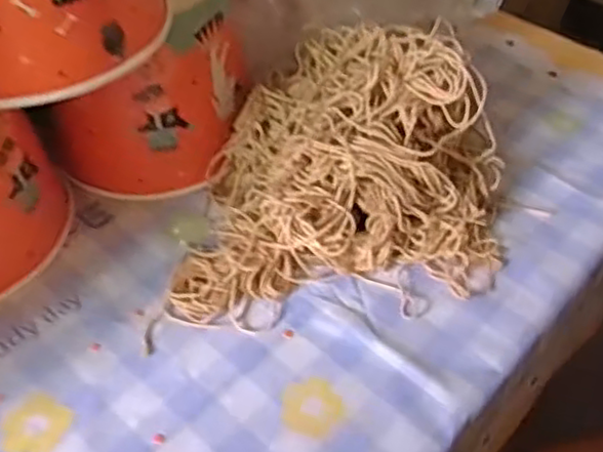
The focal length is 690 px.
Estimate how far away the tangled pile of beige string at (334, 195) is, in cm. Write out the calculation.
Edges: (178, 267), (500, 267)
Real size ~ 21.2 cm
Size in pixels = 500 - 178 = 322 px
Distance = focal length * real size / size in pixels = 690 * 21.2 / 322 = 45.4 cm
